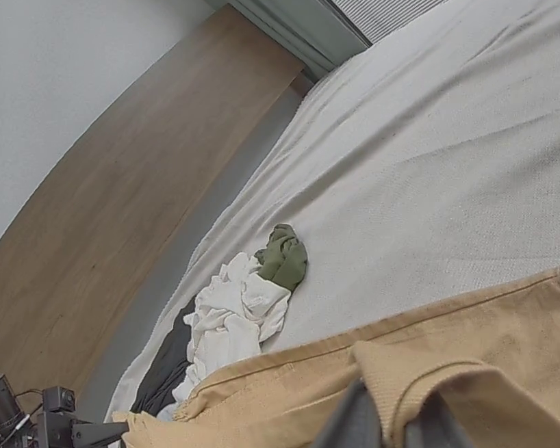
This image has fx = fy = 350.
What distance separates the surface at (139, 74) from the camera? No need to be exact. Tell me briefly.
Roughly 1143 mm.
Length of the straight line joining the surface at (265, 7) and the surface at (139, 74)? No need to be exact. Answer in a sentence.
That's roughly 485 mm.
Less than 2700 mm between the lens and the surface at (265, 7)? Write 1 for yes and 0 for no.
1
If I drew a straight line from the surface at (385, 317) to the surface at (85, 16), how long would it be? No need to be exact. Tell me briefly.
Straight line: 1339 mm.
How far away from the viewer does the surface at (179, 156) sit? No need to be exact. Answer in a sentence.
The surface at (179, 156) sits about 1105 mm away.
